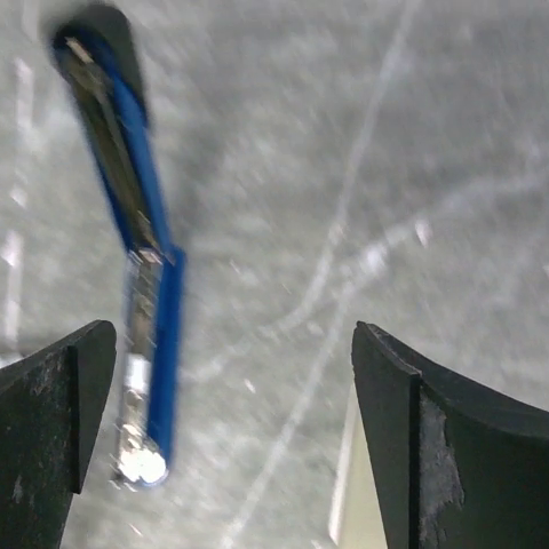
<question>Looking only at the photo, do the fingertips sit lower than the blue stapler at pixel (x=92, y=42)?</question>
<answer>yes</answer>
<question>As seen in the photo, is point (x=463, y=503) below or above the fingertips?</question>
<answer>below</answer>
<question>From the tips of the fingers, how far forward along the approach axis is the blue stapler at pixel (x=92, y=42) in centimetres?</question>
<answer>10.1 cm</answer>
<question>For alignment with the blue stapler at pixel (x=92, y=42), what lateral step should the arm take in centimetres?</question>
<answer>5.4 cm to the left</answer>
